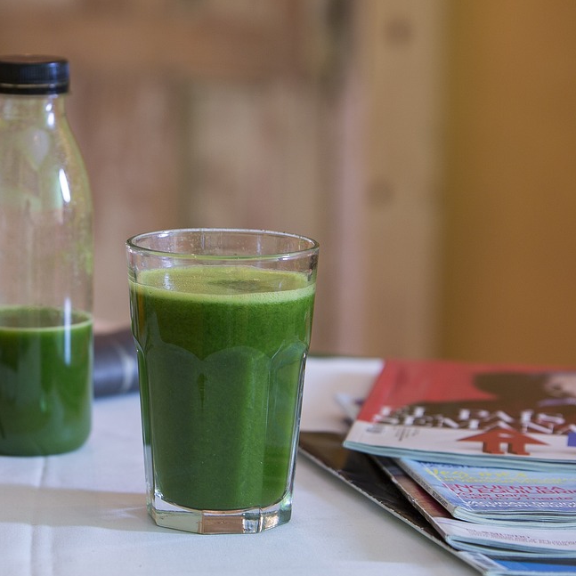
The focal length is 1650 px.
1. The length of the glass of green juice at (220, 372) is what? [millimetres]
Roughly 135 millimetres.
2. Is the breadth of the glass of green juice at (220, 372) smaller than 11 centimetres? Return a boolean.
true
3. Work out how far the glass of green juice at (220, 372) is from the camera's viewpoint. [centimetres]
Its depth is about 73.5 centimetres.
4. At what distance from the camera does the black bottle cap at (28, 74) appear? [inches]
About 31.9 inches from the camera.
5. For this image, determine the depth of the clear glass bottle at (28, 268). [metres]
I'd say 0.874 metres.
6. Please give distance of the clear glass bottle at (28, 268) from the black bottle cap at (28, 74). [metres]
Just about 0.114 metres.
